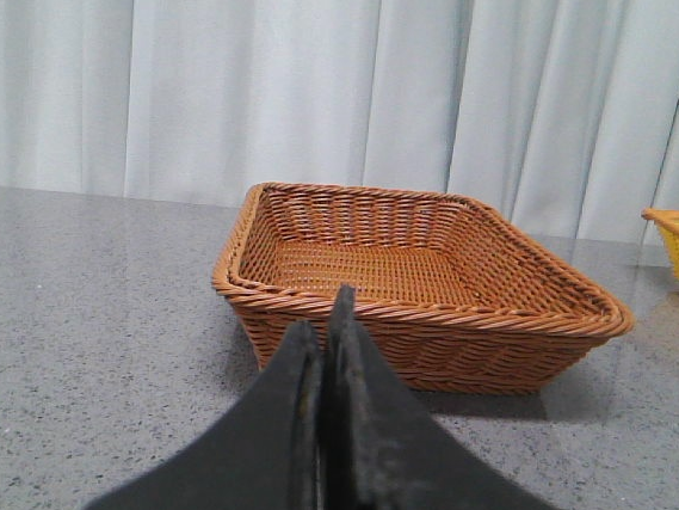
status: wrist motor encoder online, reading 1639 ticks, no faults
- Does pixel (641, 392) lie farther from the camera than the brown wicker basket at (420, 282)?
- No.
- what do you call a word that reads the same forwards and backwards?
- It's called a palindrome.
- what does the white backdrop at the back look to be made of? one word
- Fabric
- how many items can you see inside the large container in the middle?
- None, it looks empty
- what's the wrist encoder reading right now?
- The wrist encoder reads 1639 ticks.
- Tell me the distance from the camera to pixel (405, 282). Answer in a sentence.
- The camera's distance to pixel (405, 282) comes out to 51.4 cm.
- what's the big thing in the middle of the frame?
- It's a brown woven basket.
